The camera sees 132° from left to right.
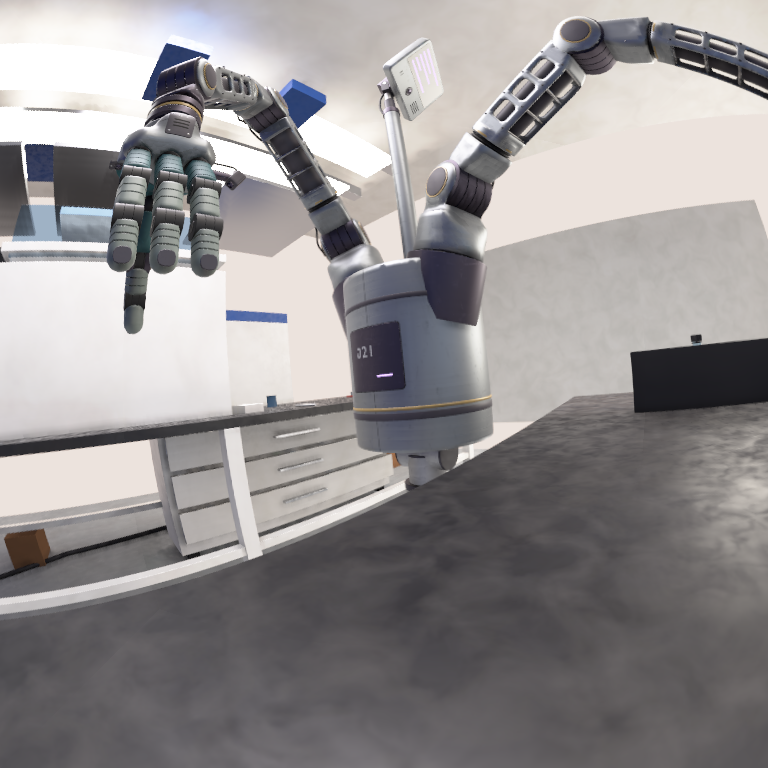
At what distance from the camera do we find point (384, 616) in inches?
6.12

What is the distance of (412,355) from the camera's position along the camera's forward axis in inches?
26.34

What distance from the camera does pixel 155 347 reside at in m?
1.164

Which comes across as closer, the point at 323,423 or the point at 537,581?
the point at 537,581

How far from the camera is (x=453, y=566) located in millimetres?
203

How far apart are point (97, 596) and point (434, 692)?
133.5 centimetres

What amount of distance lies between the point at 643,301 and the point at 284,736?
604.2 centimetres

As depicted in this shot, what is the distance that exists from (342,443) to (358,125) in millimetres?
2756

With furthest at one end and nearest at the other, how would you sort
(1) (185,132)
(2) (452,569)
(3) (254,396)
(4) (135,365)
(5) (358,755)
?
(3) (254,396), (4) (135,365), (1) (185,132), (2) (452,569), (5) (358,755)

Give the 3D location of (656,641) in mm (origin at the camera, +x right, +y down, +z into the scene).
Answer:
(125, 118, 82)

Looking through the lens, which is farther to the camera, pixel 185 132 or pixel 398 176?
pixel 398 176

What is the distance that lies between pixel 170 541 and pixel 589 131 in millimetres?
5066

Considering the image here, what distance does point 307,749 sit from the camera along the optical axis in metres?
0.065

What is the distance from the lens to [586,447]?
45.1cm

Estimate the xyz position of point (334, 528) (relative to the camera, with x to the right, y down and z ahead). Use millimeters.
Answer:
(-46, 135, 290)

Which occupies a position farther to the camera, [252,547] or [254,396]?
[254,396]

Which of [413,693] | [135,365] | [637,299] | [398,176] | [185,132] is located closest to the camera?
[413,693]

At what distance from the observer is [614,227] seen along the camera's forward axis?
13.999 ft

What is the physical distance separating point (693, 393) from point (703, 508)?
23.74 inches

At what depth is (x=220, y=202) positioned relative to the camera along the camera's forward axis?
1.812 meters

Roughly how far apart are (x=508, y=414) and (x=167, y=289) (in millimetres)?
5840

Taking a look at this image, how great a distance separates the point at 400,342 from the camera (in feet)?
2.206

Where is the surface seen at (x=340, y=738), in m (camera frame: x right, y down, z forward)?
(-0.016, 0.132, 0.072)
